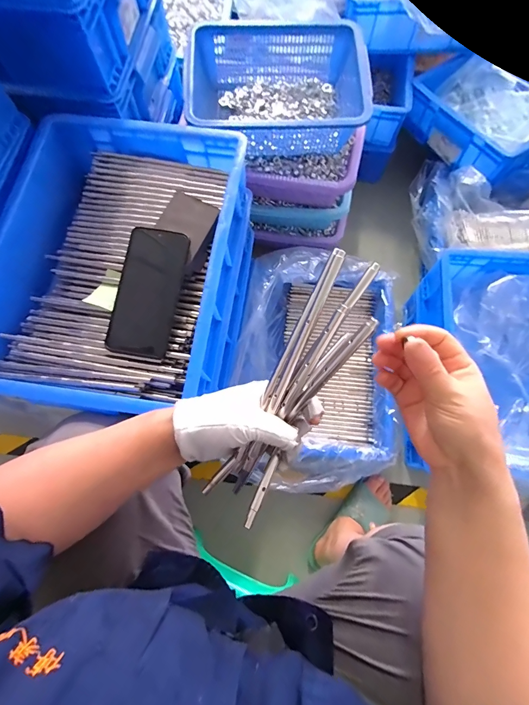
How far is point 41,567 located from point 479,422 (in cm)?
34.4

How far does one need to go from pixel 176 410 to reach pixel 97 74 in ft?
1.67

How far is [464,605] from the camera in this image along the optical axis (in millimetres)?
227

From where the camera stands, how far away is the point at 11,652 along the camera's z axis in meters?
0.17

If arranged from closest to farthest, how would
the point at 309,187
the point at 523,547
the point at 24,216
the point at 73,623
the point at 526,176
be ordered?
the point at 73,623
the point at 523,547
the point at 24,216
the point at 309,187
the point at 526,176

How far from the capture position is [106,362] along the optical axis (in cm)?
40.4

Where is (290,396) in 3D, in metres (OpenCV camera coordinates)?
(0.022, 0.038, 0.280)

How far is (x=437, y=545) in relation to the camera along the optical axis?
0.823ft

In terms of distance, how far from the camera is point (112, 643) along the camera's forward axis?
195 mm

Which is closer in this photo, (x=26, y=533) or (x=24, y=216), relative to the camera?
(x=26, y=533)

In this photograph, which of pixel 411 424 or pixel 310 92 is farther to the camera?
pixel 310 92

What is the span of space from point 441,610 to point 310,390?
0.621ft

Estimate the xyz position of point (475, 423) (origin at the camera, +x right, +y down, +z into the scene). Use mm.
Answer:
(146, 49, 223)

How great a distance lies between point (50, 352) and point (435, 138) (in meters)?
0.96

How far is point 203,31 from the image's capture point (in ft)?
1.84

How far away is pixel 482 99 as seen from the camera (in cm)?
77.3

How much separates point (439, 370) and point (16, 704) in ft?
0.97

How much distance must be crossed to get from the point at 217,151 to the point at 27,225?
288 mm

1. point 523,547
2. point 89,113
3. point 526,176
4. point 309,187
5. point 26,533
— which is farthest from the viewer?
point 526,176

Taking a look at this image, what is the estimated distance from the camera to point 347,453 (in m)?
0.63

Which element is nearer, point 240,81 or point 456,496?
point 456,496

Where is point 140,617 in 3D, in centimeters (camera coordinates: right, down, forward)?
(-8.3, 17.8, 21.8)

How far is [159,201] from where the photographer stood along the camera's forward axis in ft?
1.58
